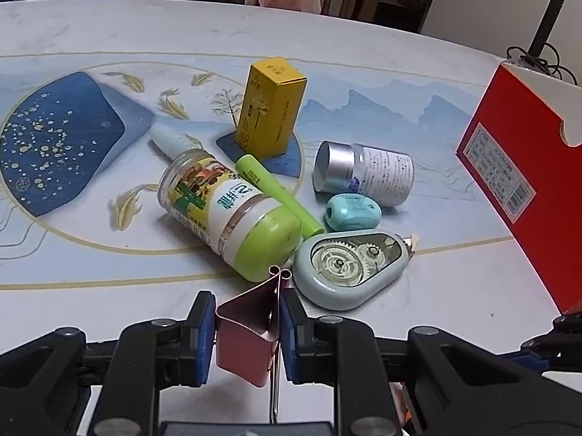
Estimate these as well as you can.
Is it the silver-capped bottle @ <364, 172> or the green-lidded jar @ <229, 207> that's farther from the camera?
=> The farther one is the silver-capped bottle.
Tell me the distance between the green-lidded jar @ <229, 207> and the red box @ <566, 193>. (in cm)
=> Estimated: 27.0 centimetres.
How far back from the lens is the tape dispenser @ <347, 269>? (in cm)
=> It's 26.2 centimetres away.
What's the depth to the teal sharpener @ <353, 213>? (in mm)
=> It's about 291 millimetres away.
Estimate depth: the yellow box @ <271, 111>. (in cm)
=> About 31.7 centimetres from the camera.
